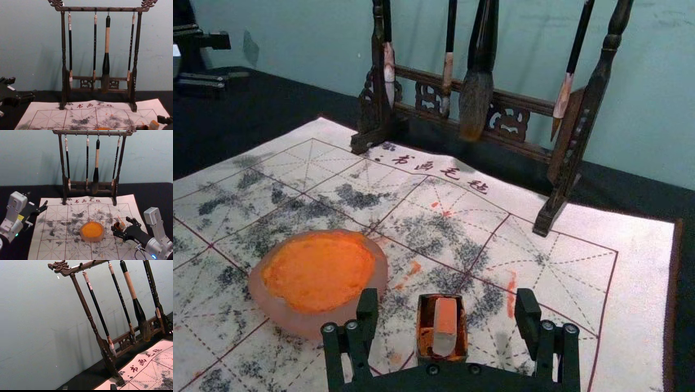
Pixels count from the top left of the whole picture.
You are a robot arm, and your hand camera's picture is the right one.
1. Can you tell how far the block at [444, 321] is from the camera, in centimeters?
13.9cm
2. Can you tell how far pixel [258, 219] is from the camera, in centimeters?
30.9cm
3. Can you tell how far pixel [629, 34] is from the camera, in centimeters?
33.7cm
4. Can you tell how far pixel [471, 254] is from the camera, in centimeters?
27.3cm
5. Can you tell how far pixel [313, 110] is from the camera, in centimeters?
53.4cm
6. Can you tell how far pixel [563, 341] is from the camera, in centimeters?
13.1cm
